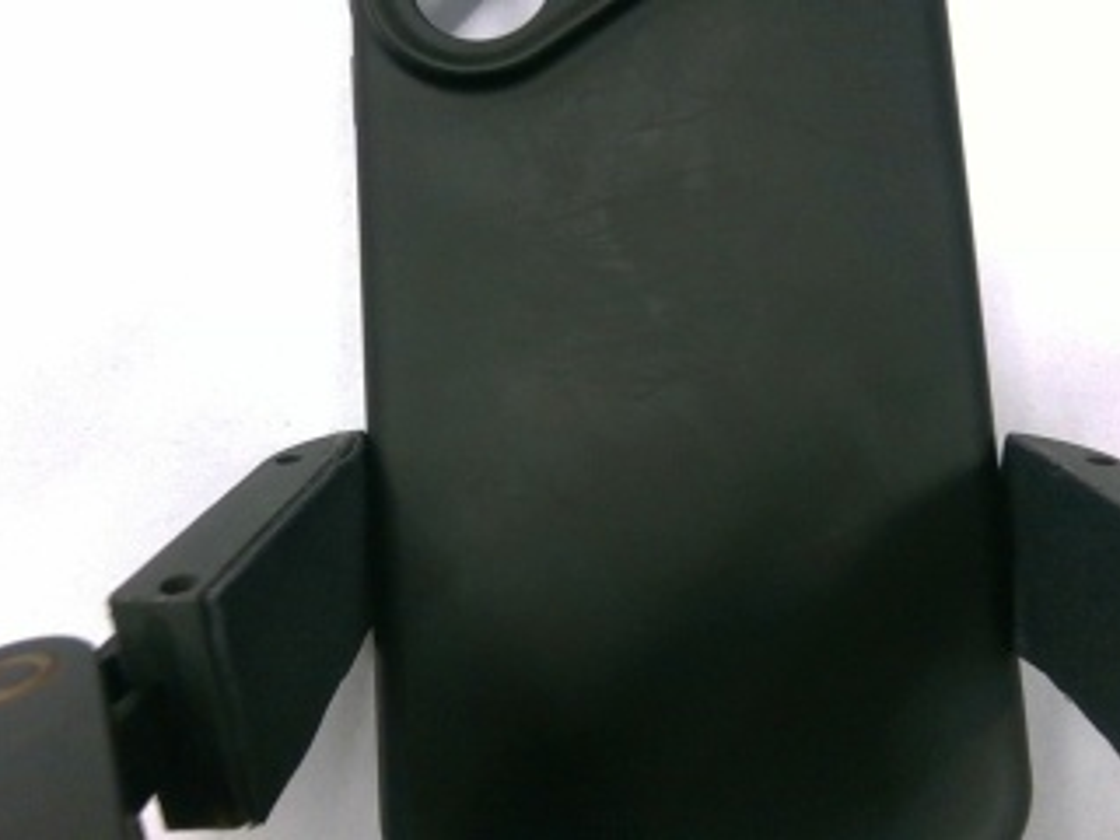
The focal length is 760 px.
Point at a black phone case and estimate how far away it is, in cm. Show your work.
Pixel: (694, 596)
Endpoints: (371, 430), (987, 407)
Span in the image = √((987 − 371)² + (430 − 407)²) = 616 px
True span ≈ 7.1 cm
Distance from the camera = focal length × true span ÷ span in the image = 760 × 7.1 ÷ 616 = 8.8 cm
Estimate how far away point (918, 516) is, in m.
0.085
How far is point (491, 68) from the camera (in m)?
0.090
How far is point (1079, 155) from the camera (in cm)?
10.8
